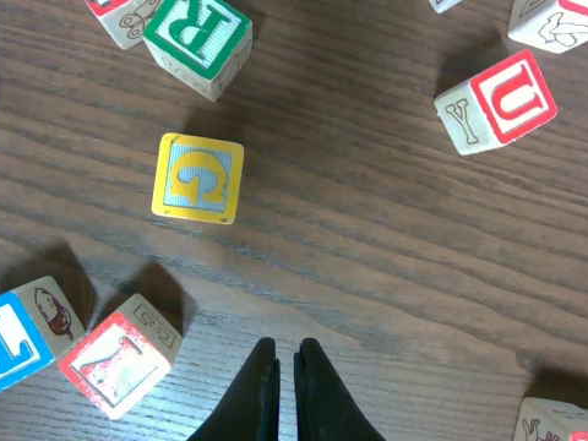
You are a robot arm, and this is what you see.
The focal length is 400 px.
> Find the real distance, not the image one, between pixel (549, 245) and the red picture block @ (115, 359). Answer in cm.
Approximately 20.2 cm.
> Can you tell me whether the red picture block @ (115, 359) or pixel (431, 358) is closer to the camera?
The red picture block @ (115, 359) is in front.
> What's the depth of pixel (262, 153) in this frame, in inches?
Estimated at 6.9 in.
